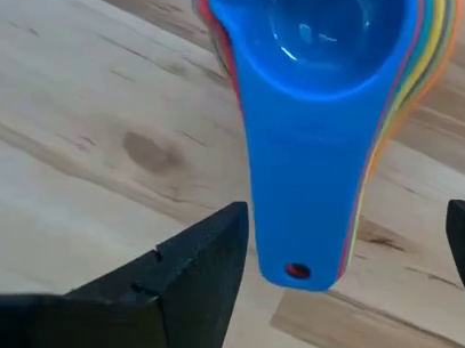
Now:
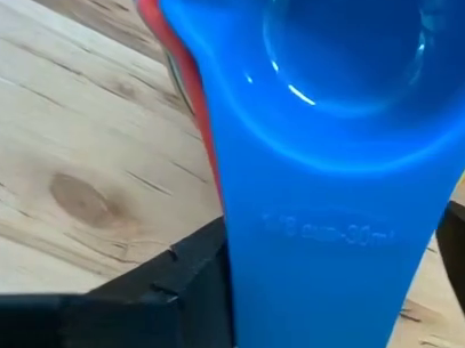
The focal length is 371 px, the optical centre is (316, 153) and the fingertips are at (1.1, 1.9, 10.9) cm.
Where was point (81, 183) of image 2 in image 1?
[146, 139]
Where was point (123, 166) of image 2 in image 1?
[176, 126]
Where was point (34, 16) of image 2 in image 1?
[115, 17]
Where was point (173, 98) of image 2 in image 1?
[211, 73]
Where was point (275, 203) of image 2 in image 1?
[277, 120]
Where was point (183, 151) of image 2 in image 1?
[219, 114]
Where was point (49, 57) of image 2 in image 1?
[124, 45]
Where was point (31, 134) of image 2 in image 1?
[110, 102]
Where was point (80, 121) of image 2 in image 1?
[145, 92]
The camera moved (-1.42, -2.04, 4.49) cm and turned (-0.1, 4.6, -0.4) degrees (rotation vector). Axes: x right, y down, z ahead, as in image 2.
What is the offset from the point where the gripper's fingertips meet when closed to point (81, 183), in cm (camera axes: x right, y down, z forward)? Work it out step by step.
Match in image 1: (146, 139)
Lens distortion: small
Without the rotation = (146, 139) rotated by (0.1, -4.6, 0.4) degrees = (109, 136)
Disparity in y = 136 - 183 = -47 px
Pixels from centre = 136 - 153 = -17 px
Depth = (focal length * move down - pixels from centre * move ahead) / disparity = (371 * (-2.04) - (-17) * 4.49) / (-47) = (-756.84 - (-76.33)) / (-47) = -680.51 / (-47) = 14.5 cm
Right of the camera = (x - centre x) * depth / focal length = (81 - 316) * 14.5 / 371 = -9.2 cm
Down from the camera = (y - centre y) * depth / focal length = (183 - 153) * 14.5 / 371 = 1.2 cm
From the fingertips = (right, down, depth) - fingertips = (-9.2, 1.2, 14.5) - (1.1, 1.9, 10.9) = (-10.3, -0.7, 3.6) cm
Would closing now pinch that exact spot? no
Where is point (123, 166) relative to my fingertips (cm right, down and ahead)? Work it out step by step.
Match in image 1: (176, 126)
Lens distortion: small
Without the rotation = (176, 126) rotated by (0.1, -4.6, 0.4) degrees = (141, 123)
Disparity in y = 123 - 166 = -43 px
Pixels from centre = 123 - 153 = -30 px
Depth = (focal length * move down - pixels from centre * move ahead) / disparity = (371 * (-2.04) - (-30) * 4.49) / (-43) = (-756.84 - (-134.7)) / (-43) = -622.14 / (-43) = 14.5 cm
Right of the camera = (x - centre x) * depth / focal length = (123 - 316) * 14.5 / 371 = -7.5 cm
Down from the camera = (y - centre y) * depth / focal length = (166 - 153) * 14.5 / 371 = 0.5 cm
From the fingertips = (right, down, depth) - fingertips = (-7.5, 0.5, 14.5) - (1.1, 1.9, 10.9) = (-8.6, -1.4, 3.6) cm
Would closing now pinch that exact spot? no
